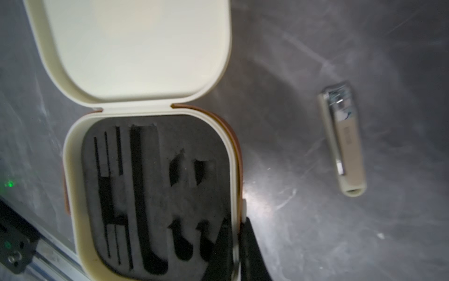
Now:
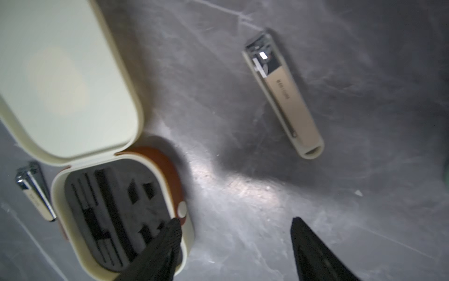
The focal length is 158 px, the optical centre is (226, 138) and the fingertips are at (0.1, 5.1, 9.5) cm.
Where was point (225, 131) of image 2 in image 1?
[281, 151]
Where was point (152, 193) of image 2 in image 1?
[201, 177]
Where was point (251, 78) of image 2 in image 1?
[318, 116]
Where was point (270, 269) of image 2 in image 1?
[284, 277]
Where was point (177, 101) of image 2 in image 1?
[248, 114]
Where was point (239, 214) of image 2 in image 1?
[271, 223]
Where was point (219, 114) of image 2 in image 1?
[281, 136]
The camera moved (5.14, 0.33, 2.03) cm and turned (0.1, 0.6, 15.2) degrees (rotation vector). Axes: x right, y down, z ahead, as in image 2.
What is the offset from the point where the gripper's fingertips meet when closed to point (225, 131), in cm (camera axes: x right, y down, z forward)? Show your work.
Match in image 1: (281, 151)
Lens distortion: small
Without the rotation = (281, 151) rotated by (-0.1, -0.6, -15.2) degrees = (281, 137)
Shift in x = 281 - 225 = 56 px
Pixels from centre = 281 - 226 = 55 px
Depth = (focal length × move right - pixels from centre × move ahead) / shift = (158 × 5.14 - 55 × 2.03) / 56 = (812.12 - 111.65) / 56 = 700.47 / 56 = 12.5 cm
Right of the camera = (x - centre x) × depth / focal length = (225 - 226) × 12.5 / 158 = -0.1 cm
Down from the camera = (y - centre y) × depth / focal length = (131 - 138) × 12.5 / 158 = -0.6 cm
Offset = (right, down, depth) - fingertips = (-0.1, -0.6, 12.5) - (0.1, 5.1, 9.5) = (-0.2, -5.7, 3.0) cm
Between the fingers? no
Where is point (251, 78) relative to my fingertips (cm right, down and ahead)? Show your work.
Match in image 1: (318, 116)
Lens distortion: small
Without the rotation = (318, 116) rotated by (-0.1, -0.6, -15.2) degrees = (307, 93)
Shift in x = 307 - 251 = 56 px
Pixels from centre = 307 - 226 = 81 px
Depth = (focal length × move right - pixels from centre × move ahead) / shift = (158 × 5.14 - 81 × 2.03) / 56 = (812.12 - 164.43) / 56 = 647.69 / 56 = 11.6 cm
Right of the camera ≈ 1.8 cm
Down from the camera ≈ -4.2 cm
Offset = (right, down, depth) - fingertips = (1.8, -4.2, 11.6) - (0.1, 5.1, 9.5) = (1.7, -9.3, 2.1) cm
Between the fingers? no
